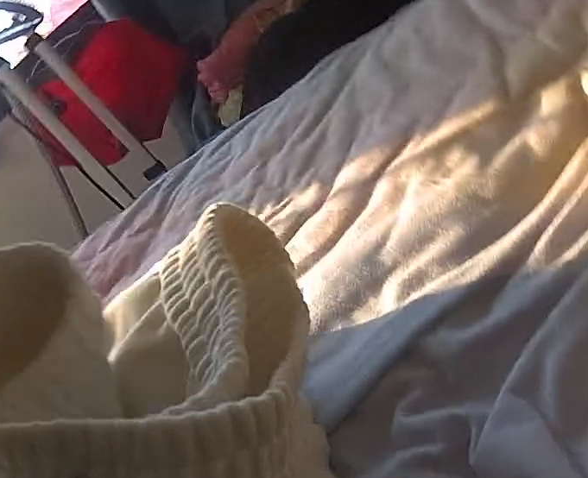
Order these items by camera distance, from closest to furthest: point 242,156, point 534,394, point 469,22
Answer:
point 534,394 → point 469,22 → point 242,156

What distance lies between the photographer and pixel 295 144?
0.610m

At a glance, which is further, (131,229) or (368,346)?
(131,229)

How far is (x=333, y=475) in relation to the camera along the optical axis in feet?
0.787

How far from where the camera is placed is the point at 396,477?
243 millimetres

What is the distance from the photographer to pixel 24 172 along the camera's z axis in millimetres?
1789

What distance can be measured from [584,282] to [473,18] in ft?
1.314

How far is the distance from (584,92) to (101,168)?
1040 millimetres

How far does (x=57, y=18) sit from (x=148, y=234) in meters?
1.403

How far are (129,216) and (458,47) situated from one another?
414 mm

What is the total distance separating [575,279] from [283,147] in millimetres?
400

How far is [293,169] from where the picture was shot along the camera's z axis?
571mm

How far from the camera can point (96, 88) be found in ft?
4.561

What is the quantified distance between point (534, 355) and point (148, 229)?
1.684ft

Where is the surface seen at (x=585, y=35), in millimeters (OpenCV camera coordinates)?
(222, -161, 441)

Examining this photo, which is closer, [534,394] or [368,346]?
[534,394]

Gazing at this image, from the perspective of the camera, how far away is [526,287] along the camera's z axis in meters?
0.274

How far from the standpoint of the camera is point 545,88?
0.426 meters

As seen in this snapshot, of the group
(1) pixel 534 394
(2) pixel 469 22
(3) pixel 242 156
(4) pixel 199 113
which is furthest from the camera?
(4) pixel 199 113

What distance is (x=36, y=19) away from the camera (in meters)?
1.363

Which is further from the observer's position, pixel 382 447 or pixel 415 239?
pixel 415 239

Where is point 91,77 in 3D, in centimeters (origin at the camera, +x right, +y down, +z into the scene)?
(-44.8, -37.8, 138.2)

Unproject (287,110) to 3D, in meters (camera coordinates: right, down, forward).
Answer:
(-0.005, -0.139, 0.685)
